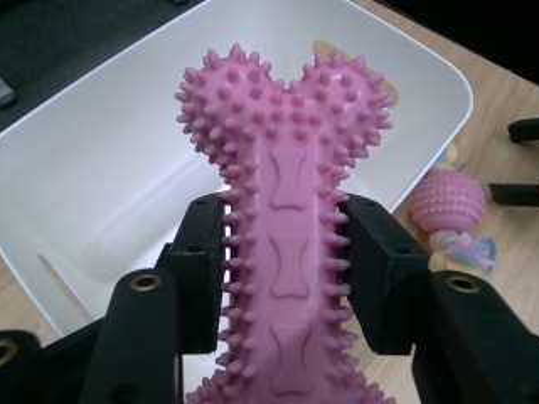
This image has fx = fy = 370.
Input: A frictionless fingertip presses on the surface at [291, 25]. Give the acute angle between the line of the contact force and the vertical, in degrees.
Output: 84 degrees
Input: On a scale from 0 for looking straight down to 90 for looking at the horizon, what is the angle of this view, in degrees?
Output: 25 degrees
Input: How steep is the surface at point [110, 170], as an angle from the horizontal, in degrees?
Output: 86 degrees
